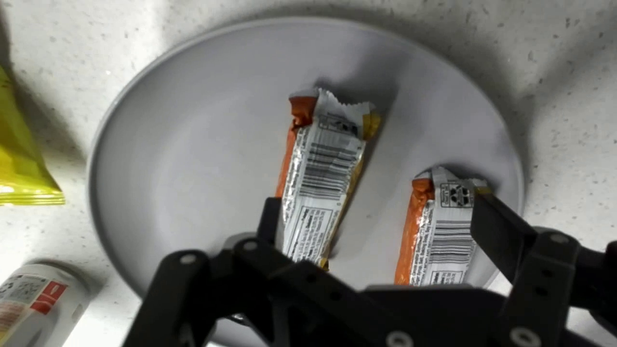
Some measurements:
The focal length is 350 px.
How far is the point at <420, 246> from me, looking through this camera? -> The camera is 0.212 meters from the point at <420, 246>.
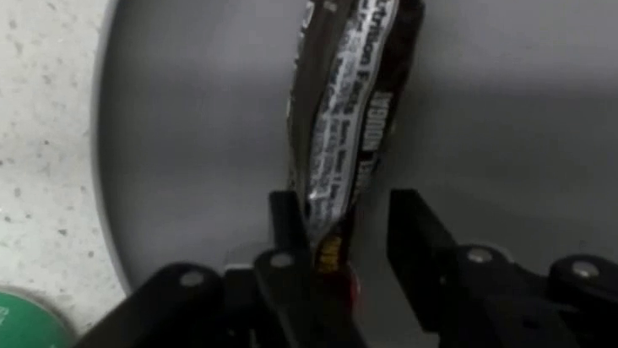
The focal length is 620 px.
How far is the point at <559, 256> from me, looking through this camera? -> The camera is 0.220 meters from the point at <559, 256>.
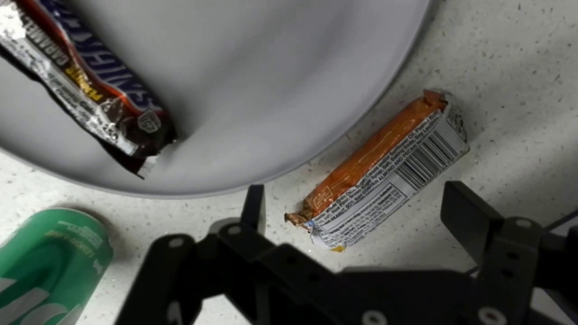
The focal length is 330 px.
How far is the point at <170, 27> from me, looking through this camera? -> The camera is 0.166 meters from the point at <170, 27>.
